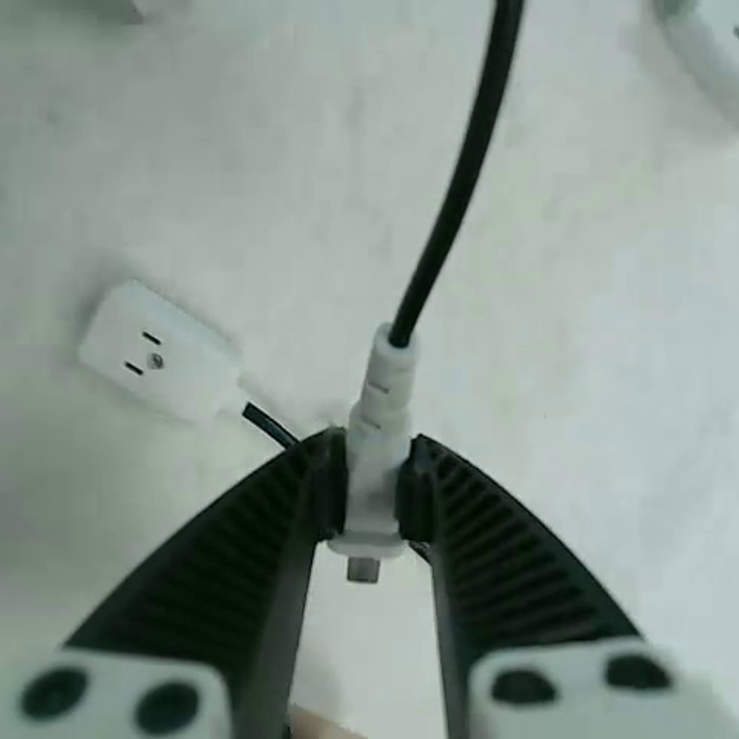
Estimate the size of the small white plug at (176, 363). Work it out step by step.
Actual size ≈ 5.6 cm
Edges: (96, 314), (242, 403)
Size in the image = √((242 - 96)² + (403 - 314)²) = 171 px
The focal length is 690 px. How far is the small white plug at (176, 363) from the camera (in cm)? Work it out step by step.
Distance from the camera = focal length · actual size / size in the image = 690 · 5.6 / 171 = 22.6 cm
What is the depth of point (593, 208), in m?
0.239
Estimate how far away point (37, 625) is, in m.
0.262
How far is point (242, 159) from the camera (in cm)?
23.2
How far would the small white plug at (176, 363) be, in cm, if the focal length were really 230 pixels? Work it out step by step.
Distance from the camera = focal length · actual size / size in the image = 230 · 5.6 / 171 = 7.5 cm
